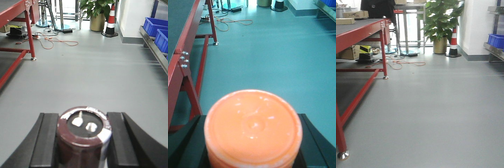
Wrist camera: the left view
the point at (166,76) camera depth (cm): 214
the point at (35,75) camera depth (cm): 203
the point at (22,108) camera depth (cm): 159
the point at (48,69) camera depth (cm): 215
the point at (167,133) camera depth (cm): 145
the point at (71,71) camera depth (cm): 213
